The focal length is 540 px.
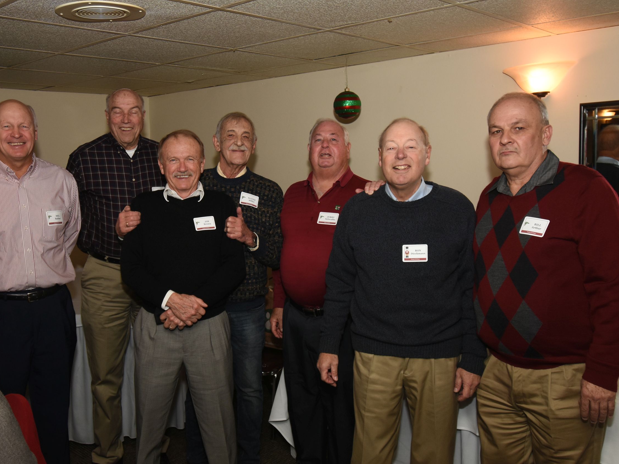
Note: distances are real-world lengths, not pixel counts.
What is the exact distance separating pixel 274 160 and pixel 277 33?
195 cm

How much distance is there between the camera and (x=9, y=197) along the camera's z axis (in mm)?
2491

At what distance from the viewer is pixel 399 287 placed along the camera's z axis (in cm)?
219

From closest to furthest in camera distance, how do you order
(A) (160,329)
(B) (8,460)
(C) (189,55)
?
1. (B) (8,460)
2. (A) (160,329)
3. (C) (189,55)

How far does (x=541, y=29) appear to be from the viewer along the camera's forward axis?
323 cm

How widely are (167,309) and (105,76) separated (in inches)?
114

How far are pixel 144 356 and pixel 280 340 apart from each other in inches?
54.3

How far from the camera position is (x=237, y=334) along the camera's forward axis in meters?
2.78

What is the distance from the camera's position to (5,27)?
276 cm

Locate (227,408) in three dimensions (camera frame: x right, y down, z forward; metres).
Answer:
(-0.39, 0.84, 2.51)

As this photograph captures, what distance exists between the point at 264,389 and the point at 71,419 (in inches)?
55.6

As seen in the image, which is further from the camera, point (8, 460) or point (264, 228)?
point (264, 228)

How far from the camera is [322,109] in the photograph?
461 cm

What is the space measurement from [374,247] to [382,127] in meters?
2.24

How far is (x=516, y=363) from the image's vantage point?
6.94 ft

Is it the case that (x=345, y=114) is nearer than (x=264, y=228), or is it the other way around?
(x=264, y=228)

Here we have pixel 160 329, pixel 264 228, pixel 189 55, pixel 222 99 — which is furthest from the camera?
pixel 222 99

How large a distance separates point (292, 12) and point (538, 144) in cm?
133

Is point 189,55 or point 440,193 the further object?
point 189,55

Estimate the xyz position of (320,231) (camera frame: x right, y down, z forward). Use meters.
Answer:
(0.05, 0.00, 2.67)

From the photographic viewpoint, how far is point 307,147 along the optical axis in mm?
4836

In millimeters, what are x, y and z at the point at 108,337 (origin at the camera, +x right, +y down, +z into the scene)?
(-1120, 585, 2913)

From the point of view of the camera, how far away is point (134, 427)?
3.38m
